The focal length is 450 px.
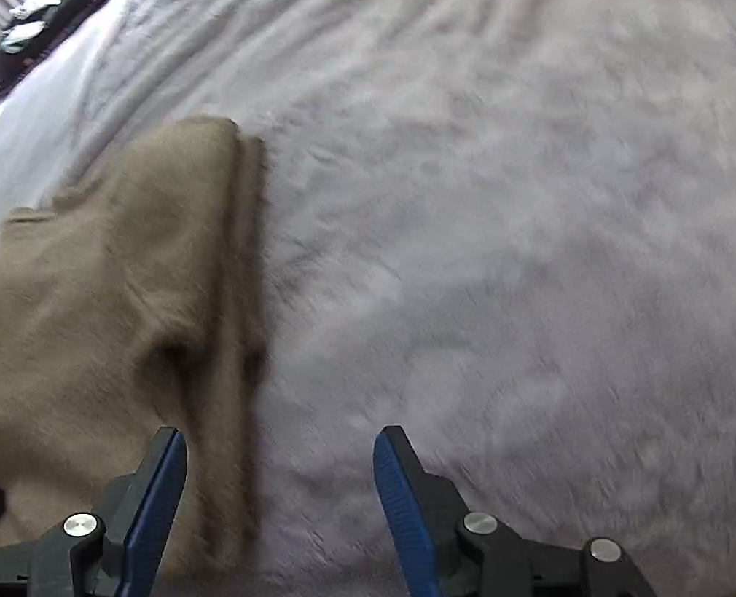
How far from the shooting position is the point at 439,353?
153 mm

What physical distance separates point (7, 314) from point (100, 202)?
9.8 centimetres

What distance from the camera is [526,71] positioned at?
0.23 metres

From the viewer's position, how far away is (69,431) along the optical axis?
15.6 centimetres

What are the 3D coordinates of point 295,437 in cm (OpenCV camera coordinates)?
(-2.5, 5.0, 15.4)

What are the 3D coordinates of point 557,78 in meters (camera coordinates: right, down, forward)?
(0.110, -0.119, 0.210)

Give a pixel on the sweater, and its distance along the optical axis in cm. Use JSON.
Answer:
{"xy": [114, 322], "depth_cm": 18.1}

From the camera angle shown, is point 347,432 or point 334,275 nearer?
point 347,432

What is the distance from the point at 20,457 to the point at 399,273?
0.20 meters

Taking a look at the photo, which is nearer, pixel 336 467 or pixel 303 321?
pixel 336 467

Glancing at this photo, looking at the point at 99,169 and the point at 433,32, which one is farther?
the point at 99,169

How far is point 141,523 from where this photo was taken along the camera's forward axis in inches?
2.74

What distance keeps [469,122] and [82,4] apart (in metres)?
0.90

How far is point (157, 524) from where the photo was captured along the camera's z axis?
0.08m

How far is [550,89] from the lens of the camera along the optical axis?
0.21m

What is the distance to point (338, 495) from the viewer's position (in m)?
0.14

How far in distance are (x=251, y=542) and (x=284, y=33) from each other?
1.236 feet

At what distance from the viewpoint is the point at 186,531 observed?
0.13m
